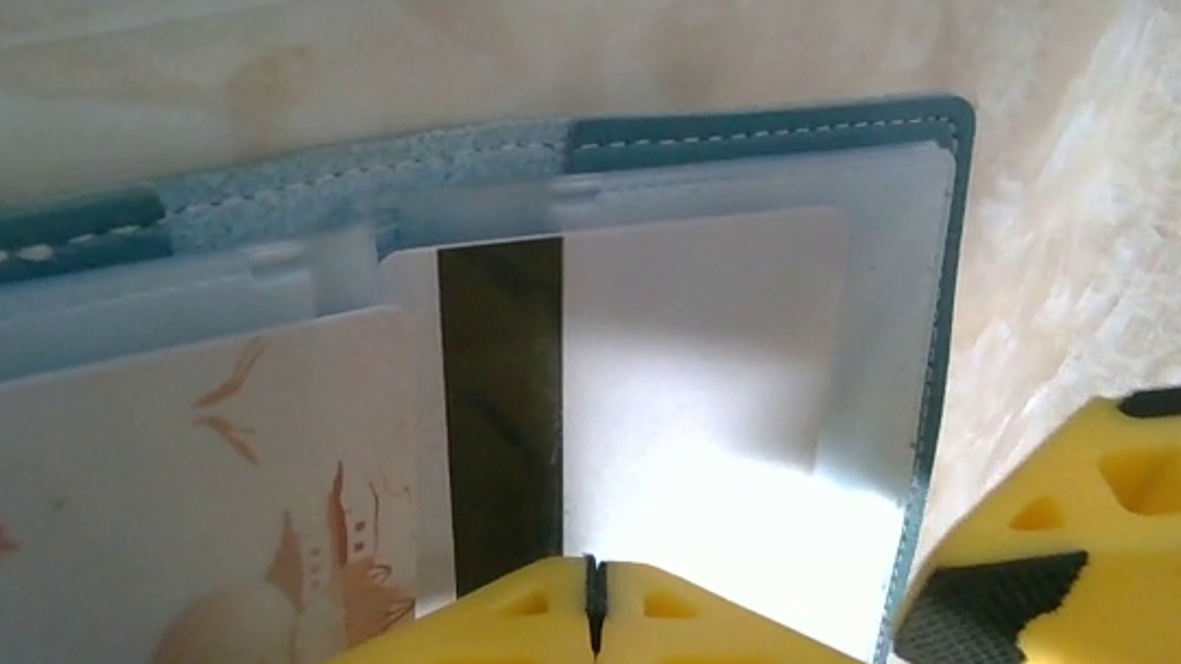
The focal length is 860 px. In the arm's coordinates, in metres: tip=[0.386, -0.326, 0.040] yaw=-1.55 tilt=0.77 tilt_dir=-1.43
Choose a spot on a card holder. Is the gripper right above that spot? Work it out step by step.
Card holder: pixel (234, 411)
Where the gripper would land: (530, 558)
Offset right in the picture ~ -0.030 m
Offset up in the picture ~ 0.031 m
Picture right, in the arm's axes = (cos(yaw), sin(yaw)) = (cos(-1.55), sin(-1.55)) = (0.021, -1.000)
Picture up, in the arm's axes = (-sin(yaw), cos(yaw)) = (1.000, 0.021)
Move = offset right * picture right + offset up * picture up = -0.030 * (0.021, -1.000) + 0.031 * (1.000, 0.021) = (0.030, 0.031) m
New position = tip + move = (0.386, -0.326) + (0.030, 0.031) = (0.416, -0.295) m
Length of the move = sqrt(0.030**2 + 0.031**2) = 0.043 m
Lined up (within 0.02 m)? 0.043 >= 0.02, so no
